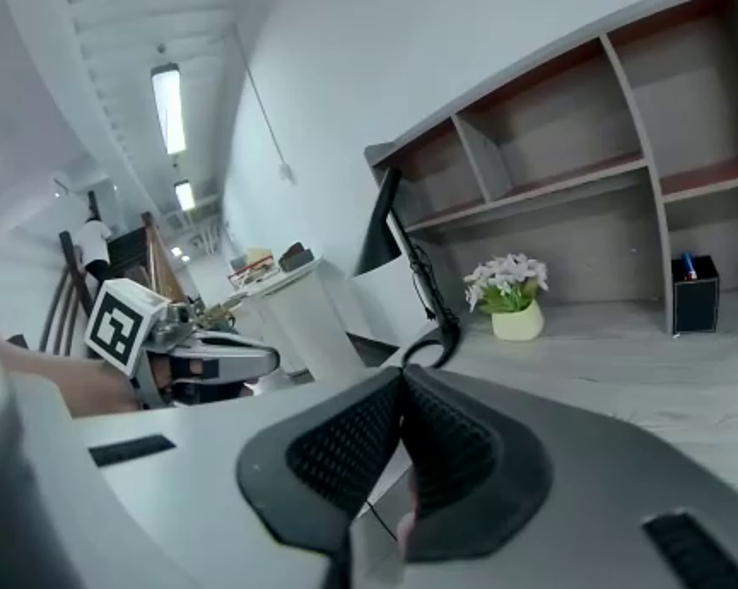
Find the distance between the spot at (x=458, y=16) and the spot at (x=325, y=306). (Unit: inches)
Approximately 54.1 inches.
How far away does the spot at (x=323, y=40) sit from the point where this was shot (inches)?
28.9 inches or so.
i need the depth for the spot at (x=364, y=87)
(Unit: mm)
The camera is 723 millimeters from the spot at (x=364, y=87).
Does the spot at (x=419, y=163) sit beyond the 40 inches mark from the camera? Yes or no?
no
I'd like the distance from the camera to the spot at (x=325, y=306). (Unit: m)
Looks like 1.455 meters.
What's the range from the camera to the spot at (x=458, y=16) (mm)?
369 millimeters or so.
